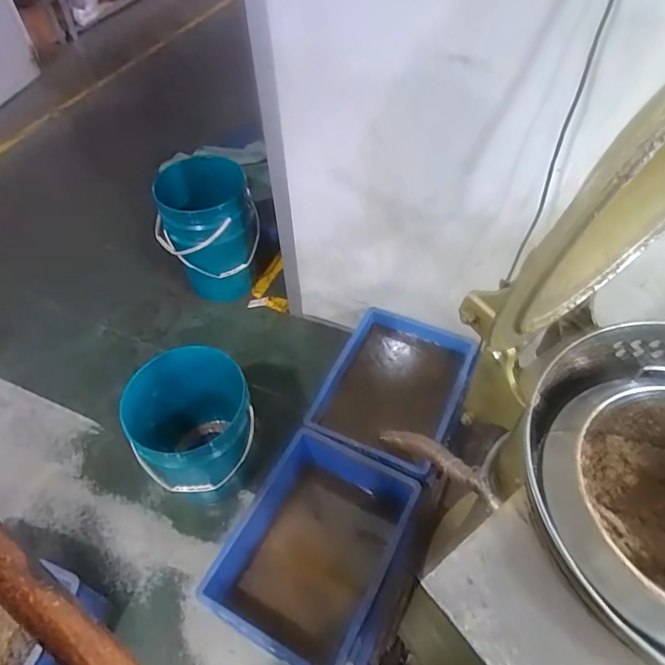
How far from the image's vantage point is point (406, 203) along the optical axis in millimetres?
1397

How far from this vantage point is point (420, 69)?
3.728 ft

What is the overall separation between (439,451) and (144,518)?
0.81 metres

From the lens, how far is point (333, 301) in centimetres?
171.7

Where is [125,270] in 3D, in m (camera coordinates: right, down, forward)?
(-0.730, -0.220, 1.784)

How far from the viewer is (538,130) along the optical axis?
3.439 feet

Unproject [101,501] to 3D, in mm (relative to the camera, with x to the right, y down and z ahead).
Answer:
(-645, 470, 1409)

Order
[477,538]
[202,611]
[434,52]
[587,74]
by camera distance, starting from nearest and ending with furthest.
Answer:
[477,538] < [587,74] < [434,52] < [202,611]

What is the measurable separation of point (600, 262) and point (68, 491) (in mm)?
1433

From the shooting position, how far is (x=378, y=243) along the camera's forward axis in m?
1.51

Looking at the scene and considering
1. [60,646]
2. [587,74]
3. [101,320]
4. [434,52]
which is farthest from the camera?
[101,320]

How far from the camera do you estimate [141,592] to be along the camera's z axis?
4.190ft

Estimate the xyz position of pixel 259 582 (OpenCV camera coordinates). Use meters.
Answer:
(-0.192, 0.656, 1.329)

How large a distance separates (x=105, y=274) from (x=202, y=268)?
0.40 meters

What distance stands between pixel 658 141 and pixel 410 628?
44.85 inches

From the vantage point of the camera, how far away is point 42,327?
1811mm

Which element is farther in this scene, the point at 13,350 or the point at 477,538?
the point at 13,350

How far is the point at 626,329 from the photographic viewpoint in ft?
2.43

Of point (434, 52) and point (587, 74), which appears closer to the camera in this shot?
point (587, 74)

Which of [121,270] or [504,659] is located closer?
[504,659]

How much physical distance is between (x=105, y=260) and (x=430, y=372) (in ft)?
4.00

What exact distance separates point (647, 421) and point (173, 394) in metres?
1.06

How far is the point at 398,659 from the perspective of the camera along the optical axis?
1117 mm
